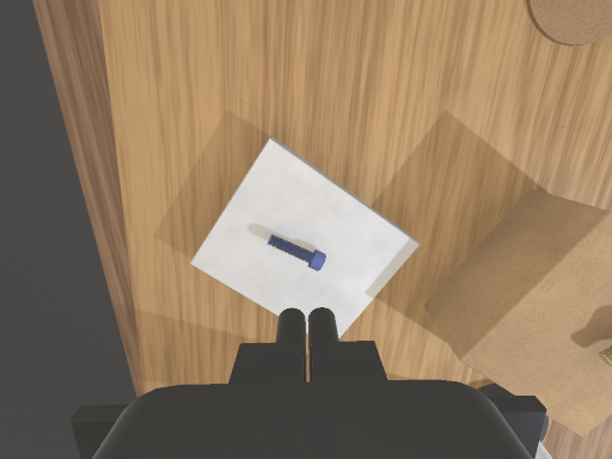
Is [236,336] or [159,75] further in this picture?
[236,336]

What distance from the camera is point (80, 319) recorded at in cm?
121.6

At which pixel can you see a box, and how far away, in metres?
(310, 225), 0.259 metres

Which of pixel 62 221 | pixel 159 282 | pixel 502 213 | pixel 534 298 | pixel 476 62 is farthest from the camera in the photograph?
pixel 62 221

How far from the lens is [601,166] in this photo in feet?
0.887

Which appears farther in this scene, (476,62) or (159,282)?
(159,282)

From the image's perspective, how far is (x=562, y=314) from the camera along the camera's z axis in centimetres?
22.6

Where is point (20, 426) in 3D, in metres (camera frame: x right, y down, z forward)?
(-1.217, 0.839, 1.378)

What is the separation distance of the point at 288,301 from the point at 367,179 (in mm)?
125

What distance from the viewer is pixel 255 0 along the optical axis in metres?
0.234

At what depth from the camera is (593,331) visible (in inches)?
9.05

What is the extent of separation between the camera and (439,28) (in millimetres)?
239

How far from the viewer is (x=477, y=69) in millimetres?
248

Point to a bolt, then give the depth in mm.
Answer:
(299, 251), 255 mm

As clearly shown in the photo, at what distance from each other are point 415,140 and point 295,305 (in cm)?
17.1

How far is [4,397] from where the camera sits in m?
1.330

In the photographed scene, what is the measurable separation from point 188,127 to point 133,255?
0.128 meters

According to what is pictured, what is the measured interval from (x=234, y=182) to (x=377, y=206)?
124mm

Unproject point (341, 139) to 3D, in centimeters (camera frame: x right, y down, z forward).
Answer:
(2.9, -7.4, 26.4)
